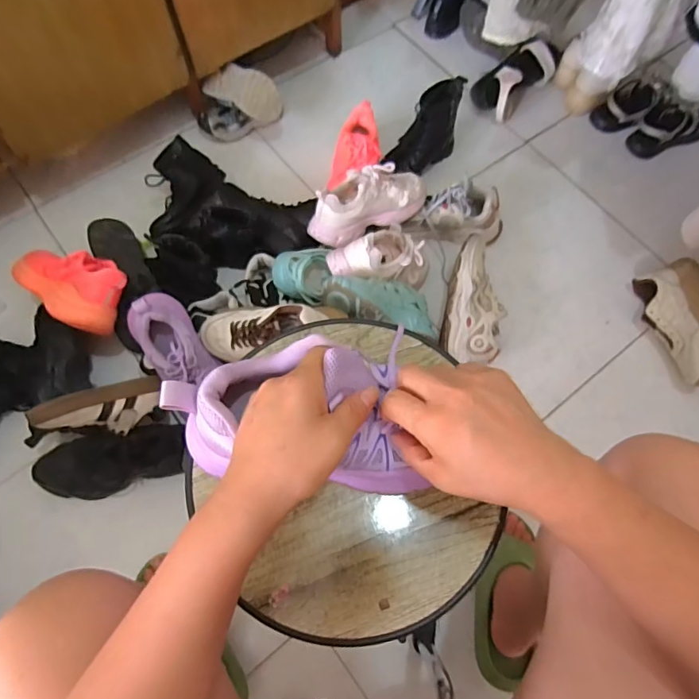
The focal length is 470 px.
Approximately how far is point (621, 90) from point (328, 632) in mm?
1285

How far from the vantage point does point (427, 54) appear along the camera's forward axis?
1187mm

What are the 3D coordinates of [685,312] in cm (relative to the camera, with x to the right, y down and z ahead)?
(61.7, -6.6, 84.6)

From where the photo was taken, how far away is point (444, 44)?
1187mm

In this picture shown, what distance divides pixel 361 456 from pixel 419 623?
0.15m

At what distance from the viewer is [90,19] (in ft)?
2.65

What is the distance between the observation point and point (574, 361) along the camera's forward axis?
2.933ft

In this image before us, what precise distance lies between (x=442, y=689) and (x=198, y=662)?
1.261 ft

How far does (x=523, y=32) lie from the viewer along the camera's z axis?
3.009 ft

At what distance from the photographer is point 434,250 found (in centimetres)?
96.4

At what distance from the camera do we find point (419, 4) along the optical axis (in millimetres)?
1215

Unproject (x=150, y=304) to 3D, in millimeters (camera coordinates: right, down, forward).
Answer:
(-302, -67, 729)

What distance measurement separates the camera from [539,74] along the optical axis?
1120 millimetres

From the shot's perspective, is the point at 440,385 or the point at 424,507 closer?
the point at 440,385

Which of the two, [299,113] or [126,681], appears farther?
[299,113]

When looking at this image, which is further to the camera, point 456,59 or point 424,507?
point 456,59

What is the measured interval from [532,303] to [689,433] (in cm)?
36.4

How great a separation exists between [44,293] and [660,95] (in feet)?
4.38

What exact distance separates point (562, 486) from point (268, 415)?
189 mm

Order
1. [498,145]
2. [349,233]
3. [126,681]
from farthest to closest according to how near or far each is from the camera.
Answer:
[498,145]
[349,233]
[126,681]

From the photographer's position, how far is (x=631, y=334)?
90.6 cm

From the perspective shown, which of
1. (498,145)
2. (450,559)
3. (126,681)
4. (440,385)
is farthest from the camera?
(498,145)

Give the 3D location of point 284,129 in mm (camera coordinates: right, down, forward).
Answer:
(-143, -489, 1082)
